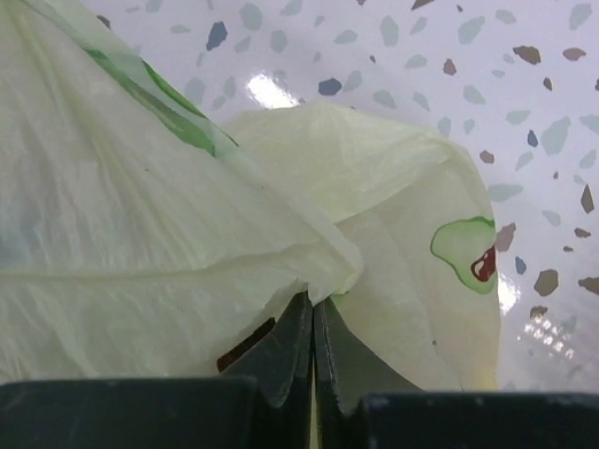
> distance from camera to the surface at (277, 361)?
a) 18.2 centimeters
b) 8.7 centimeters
b
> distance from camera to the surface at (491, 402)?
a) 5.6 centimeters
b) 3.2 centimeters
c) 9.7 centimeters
b
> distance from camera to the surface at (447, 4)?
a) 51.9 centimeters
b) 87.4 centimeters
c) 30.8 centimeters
c
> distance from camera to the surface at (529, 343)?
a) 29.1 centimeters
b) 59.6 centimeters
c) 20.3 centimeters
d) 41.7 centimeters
a
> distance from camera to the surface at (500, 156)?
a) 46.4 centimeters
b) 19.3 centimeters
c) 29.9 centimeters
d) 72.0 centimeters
c
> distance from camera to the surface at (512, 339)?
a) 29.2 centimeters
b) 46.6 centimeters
a
